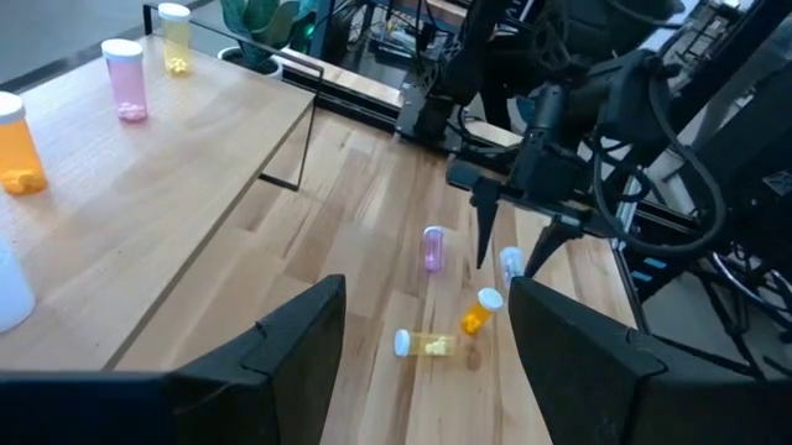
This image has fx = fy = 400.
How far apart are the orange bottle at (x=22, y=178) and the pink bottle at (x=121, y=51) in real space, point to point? approx. 11.8 centimetres
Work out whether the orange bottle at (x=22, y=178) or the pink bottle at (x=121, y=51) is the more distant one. the pink bottle
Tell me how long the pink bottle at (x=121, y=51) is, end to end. approx. 6.4 centimetres
